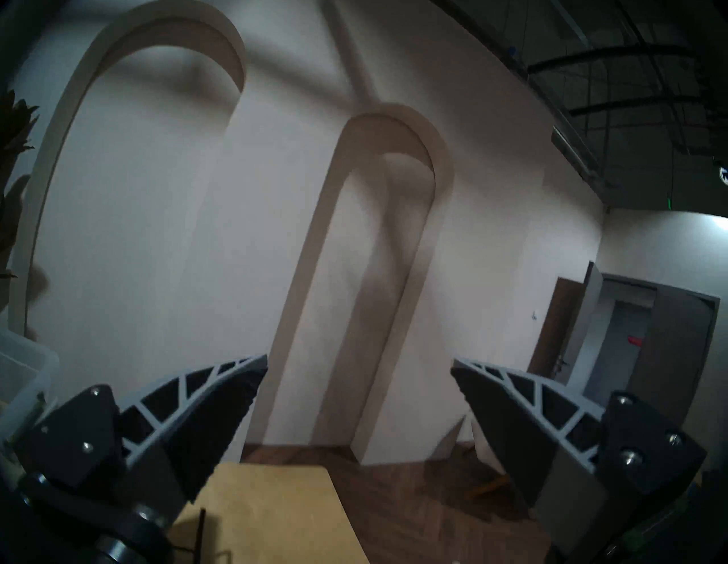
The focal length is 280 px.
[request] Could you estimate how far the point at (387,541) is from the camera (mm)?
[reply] 1204 mm
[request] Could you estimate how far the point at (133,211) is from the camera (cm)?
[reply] 116.7 cm
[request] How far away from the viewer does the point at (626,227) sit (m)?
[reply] 2.816 m
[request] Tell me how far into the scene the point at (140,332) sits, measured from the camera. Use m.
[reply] 1.260 m
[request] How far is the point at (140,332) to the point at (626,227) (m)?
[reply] 4.706 m
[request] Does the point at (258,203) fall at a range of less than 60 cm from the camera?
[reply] no
